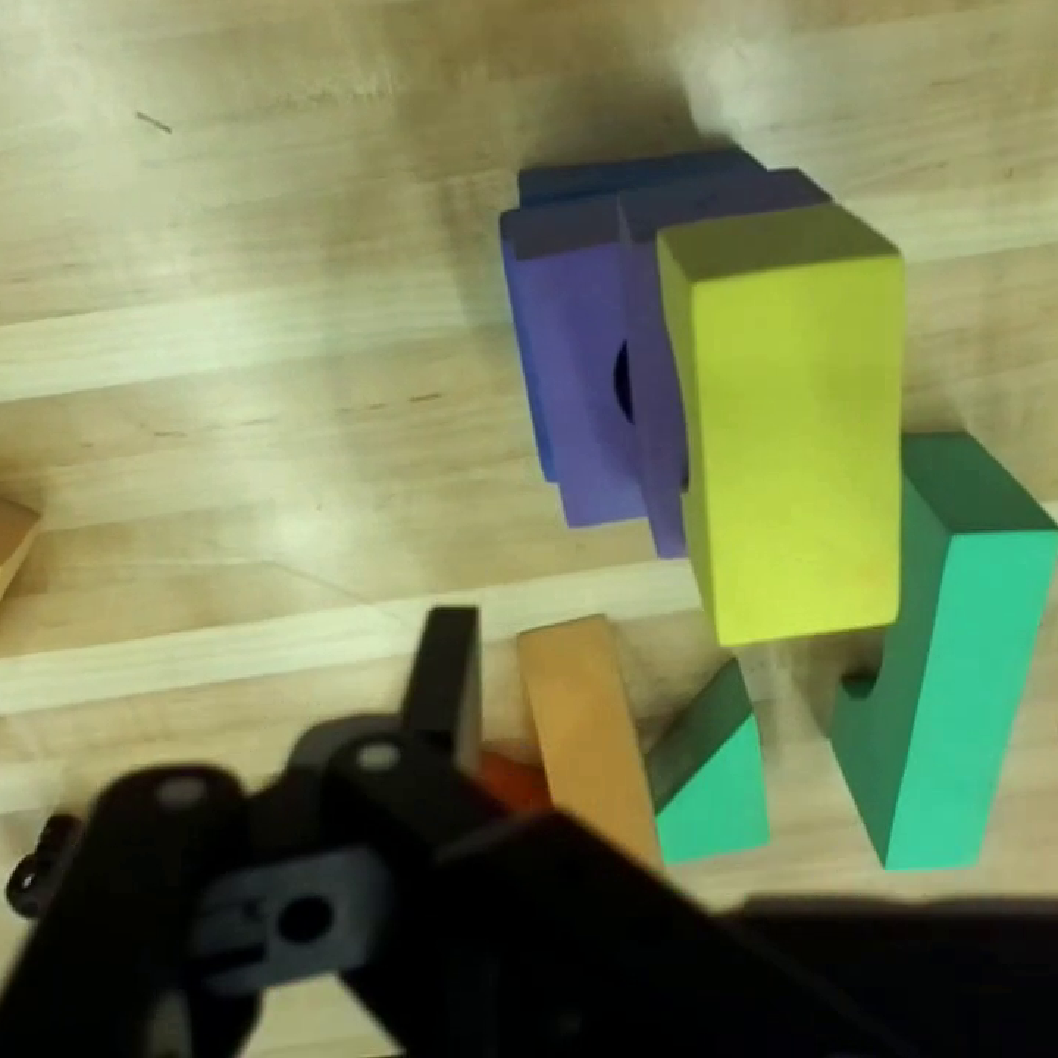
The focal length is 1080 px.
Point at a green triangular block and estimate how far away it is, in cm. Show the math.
Pixel: (720, 803)
Edge pixels: (695, 696), (717, 856)
Size in pixels = √((717 − 695)² + (856 − 696)²) = 162 px
Physical size ≈ 6.6 cm
Distance = focal length × physical size ÷ size in pixels = 1080 × 6.6 ÷ 162 = 44.0 cm
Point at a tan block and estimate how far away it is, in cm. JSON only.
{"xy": [587, 720], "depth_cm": 41.8}
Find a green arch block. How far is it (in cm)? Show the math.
Pixel: (969, 692)
Edge pixels: (879, 859), (987, 452)
Size in pixels = √((987 − 879)² + (859 − 452)²) = 421 px
Physical size ≈ 15.4 cm
Distance = focal length × physical size ÷ size in pixels = 1080 × 15.4 ÷ 421 = 39.5 cm
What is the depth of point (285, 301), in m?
0.360
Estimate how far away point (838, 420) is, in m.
0.205
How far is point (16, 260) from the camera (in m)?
0.347
